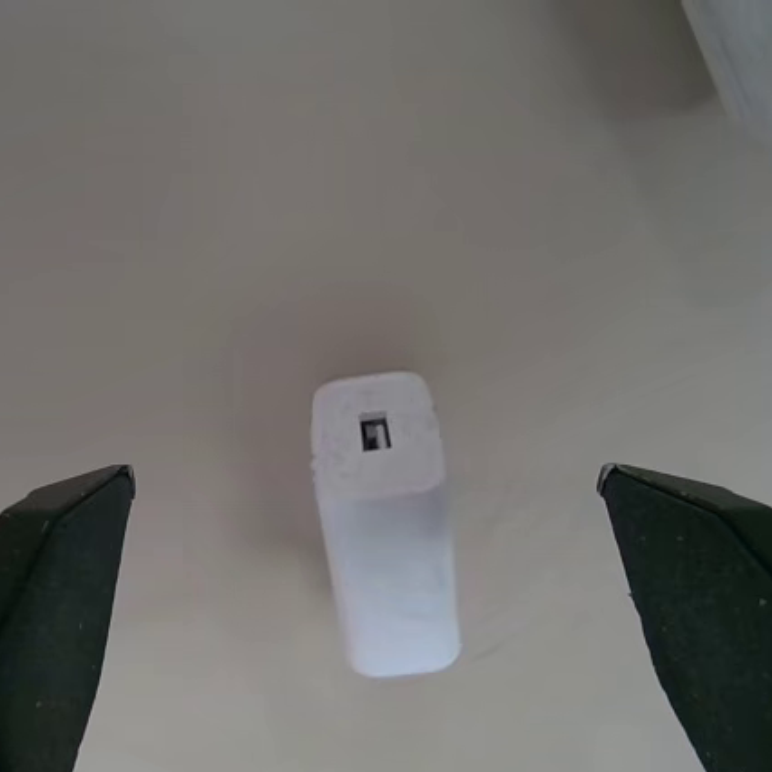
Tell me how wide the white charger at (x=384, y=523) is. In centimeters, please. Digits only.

2.0

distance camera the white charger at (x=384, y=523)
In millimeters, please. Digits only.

113

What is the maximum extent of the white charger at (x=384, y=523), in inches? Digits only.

2.1

